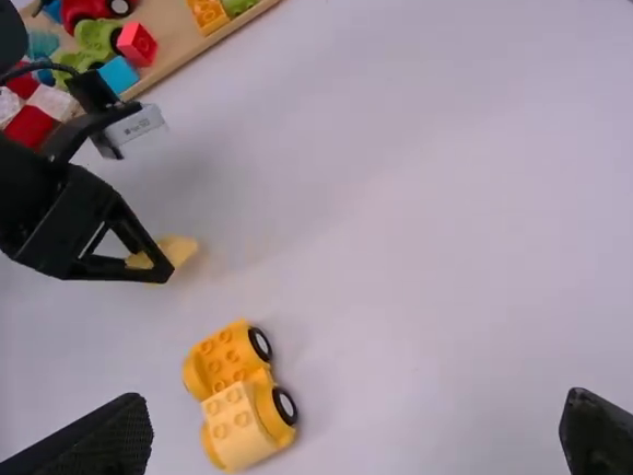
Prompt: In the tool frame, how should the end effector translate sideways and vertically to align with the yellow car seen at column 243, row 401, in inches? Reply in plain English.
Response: To line the gripper up with the yellow car seen at column 243, row 401 in its own frame, it should move 2.8 inches left and 5.1 inches down.

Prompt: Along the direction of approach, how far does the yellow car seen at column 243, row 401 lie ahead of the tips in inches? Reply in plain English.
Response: Ignoring sideways offset, the yellow car seen at column 243, row 401 is ahead of the fingertips along the tool axis by 5.4 inches.

